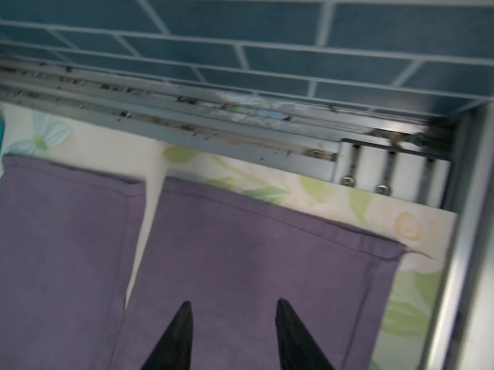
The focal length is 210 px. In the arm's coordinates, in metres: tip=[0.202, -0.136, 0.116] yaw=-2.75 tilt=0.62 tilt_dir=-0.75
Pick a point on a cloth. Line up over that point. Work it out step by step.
Cloth: pixel (236, 253)
Where the gripper would land: (262, 256)
Gap right in the picture ≈ -0.024 m
Gap up in the picture ≈ 0.001 m
Picture right, in the arm's axes = (cos(yaw), sin(yaw)) = (cos(-2.75), sin(-2.75)) = (-0.924, -0.382)
Picture up, in the arm's axes = (-sin(yaw), cos(yaw)) = (0.382, -0.924)
Move = gap right × picture right + gap up × picture up = -0.024 × (-0.924, -0.382) + 0.001 × (0.382, -0.924) = (0.023, 0.008) m
Goal = tip + move = (0.202, -0.136) + (0.023, 0.008) = (0.225, -0.128) m
Length of the move = √(0.023² + 0.008²) = 0.024 m
Lined up already (within 0.02 m)? 0.024 ≥ 0.02, so no
